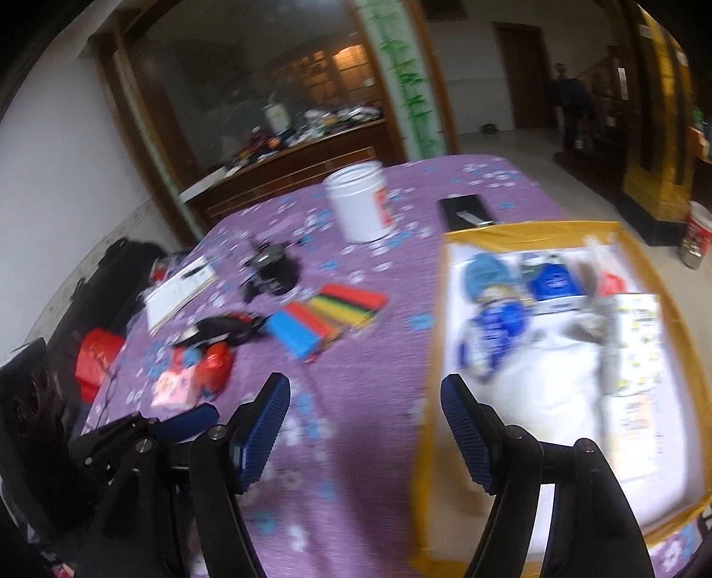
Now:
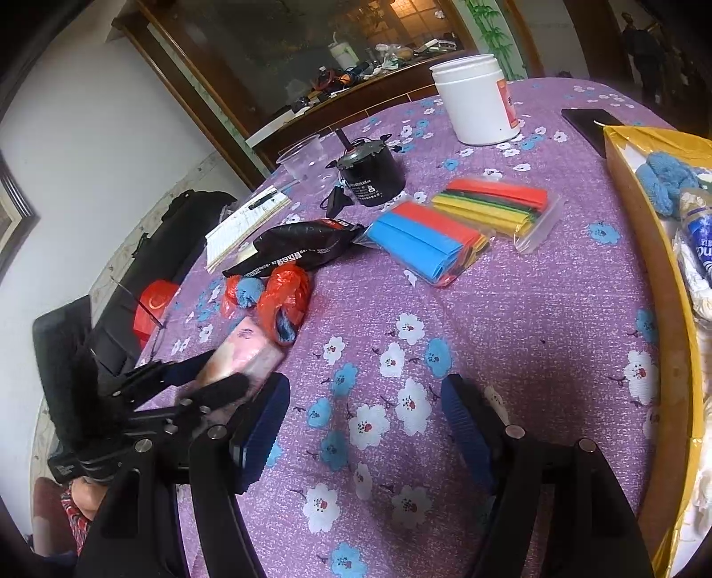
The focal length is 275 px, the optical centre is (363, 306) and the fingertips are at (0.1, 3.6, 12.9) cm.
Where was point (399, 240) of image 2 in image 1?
[286, 331]
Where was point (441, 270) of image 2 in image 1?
[308, 352]
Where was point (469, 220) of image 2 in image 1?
[329, 318]
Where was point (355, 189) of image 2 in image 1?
[262, 285]
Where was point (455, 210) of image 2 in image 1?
[323, 309]
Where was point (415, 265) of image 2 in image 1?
[294, 349]
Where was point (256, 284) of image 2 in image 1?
[196, 353]
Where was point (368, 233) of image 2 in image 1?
[267, 325]
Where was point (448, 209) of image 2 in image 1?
[319, 308]
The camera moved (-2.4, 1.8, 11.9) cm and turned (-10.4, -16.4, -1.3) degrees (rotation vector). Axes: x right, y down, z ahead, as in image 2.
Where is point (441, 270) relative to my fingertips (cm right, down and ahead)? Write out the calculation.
Same point in image 1: (308, 352)
Lens distortion: too large to triangulate
Depth by eye ≈ 15.2 cm
Right of the camera ≈ 4.5 cm
Down from the camera ≈ -2.1 cm
From the fingertips = (right, down, depth) - fingertips = (4.5, -2.1, 15.2) - (0.1, 3.6, 12.9) = (4.4, -5.7, 2.3) cm
Would closing now pinch that exact spot? no
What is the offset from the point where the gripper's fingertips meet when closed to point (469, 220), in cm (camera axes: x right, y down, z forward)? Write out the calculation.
Same point in image 1: (329, 318)
Lens distortion: too large to triangulate
Depth by eye ≈ 16.9 cm
Right of the camera ≈ 7.2 cm
Down from the camera ≈ -5.8 cm
From the fingertips = (right, down, depth) - fingertips = (7.2, -5.8, 16.9) - (0.1, 3.6, 12.9) = (7.1, -9.4, 4.0) cm
Would closing now pinch that exact spot? no
